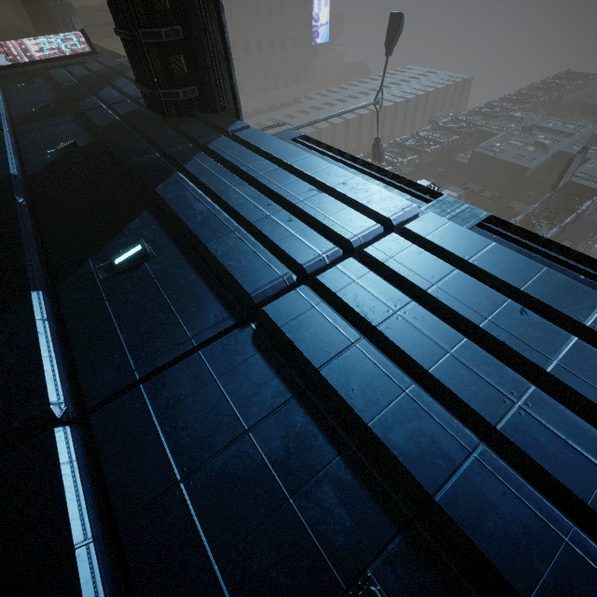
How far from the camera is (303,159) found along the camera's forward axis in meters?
6.99

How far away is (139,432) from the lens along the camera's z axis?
3174 millimetres

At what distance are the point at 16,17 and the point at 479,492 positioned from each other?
81387 mm

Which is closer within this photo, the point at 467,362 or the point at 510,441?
the point at 510,441

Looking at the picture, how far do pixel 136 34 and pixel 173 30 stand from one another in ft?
3.35

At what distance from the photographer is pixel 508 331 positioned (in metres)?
3.50

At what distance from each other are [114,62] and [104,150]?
13.3 metres

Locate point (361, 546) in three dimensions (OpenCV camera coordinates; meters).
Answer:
(0.52, 2.03, 2.45)

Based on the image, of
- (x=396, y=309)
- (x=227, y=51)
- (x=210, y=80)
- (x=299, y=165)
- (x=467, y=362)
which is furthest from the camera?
(x=210, y=80)

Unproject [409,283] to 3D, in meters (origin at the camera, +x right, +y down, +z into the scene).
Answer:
(1.55, -0.21, 4.14)

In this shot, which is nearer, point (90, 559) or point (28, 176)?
point (90, 559)

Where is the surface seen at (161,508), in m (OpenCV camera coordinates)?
(-1.24, 1.90, 2.70)

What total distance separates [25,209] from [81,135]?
477 cm

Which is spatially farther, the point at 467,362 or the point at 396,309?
the point at 396,309

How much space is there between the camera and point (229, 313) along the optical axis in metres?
4.21

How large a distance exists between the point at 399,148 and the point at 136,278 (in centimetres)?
3884

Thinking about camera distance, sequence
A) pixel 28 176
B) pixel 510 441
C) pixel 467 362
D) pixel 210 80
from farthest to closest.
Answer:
1. pixel 210 80
2. pixel 28 176
3. pixel 467 362
4. pixel 510 441

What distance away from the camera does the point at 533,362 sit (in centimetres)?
322

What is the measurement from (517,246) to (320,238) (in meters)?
3.43

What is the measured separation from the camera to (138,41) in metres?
8.20

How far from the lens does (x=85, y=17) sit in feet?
121

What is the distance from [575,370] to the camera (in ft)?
10.3

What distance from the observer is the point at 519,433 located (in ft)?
9.04
